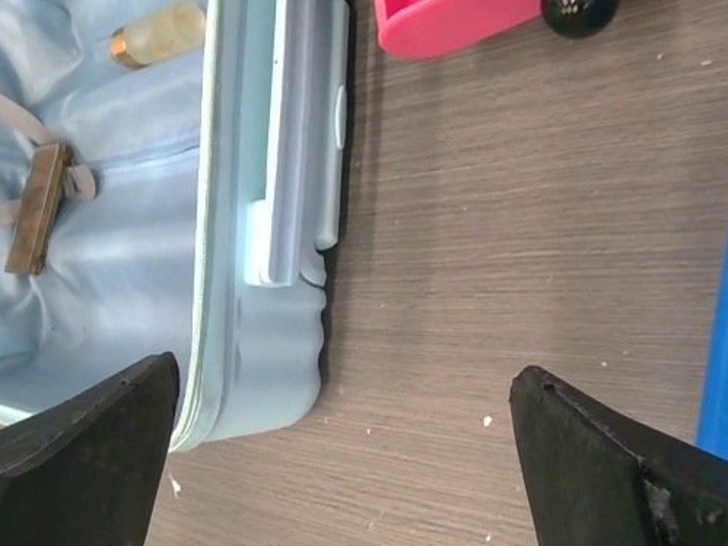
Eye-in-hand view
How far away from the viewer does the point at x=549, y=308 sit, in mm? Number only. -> 330
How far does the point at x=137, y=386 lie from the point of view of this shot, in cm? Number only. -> 12.1
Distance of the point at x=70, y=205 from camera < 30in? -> yes
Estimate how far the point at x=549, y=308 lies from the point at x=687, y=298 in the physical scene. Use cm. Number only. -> 6.6
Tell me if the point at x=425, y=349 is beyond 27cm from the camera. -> yes
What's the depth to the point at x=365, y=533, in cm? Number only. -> 38.1
